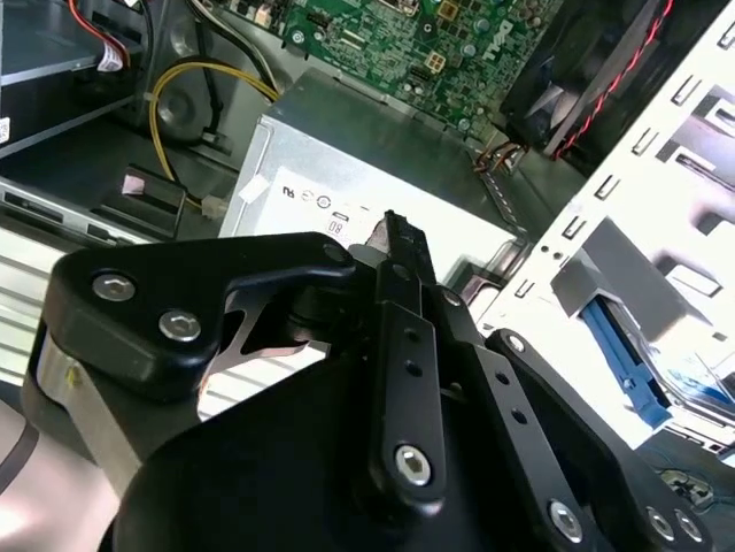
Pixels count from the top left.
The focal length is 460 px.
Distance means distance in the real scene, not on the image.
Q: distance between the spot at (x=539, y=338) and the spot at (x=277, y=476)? roughly 43.7 centimetres
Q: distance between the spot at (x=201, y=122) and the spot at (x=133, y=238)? roughly 16.1 centimetres
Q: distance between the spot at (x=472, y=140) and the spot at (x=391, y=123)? roughly 8.0 centimetres
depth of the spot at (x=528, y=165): The camera is 28.7 centimetres from the spot at (x=528, y=165).
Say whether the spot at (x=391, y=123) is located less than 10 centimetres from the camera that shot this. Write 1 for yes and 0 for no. 0
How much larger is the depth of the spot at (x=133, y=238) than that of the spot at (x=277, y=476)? Just about 15.8 centimetres.
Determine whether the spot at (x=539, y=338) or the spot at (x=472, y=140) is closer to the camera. The closer one is the spot at (x=472, y=140).
